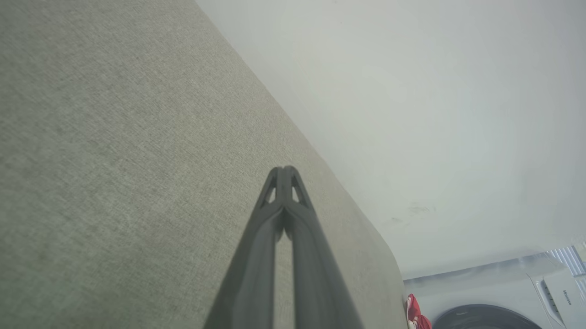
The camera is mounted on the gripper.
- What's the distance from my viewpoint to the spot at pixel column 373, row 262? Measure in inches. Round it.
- About 17 inches
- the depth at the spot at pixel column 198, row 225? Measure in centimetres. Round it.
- About 18 centimetres
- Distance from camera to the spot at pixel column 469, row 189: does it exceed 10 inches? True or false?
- True
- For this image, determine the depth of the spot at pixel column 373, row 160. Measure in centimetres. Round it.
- About 74 centimetres
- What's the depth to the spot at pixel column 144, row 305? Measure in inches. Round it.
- About 5 inches
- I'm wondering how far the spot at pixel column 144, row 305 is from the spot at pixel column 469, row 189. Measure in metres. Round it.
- About 0.94 metres
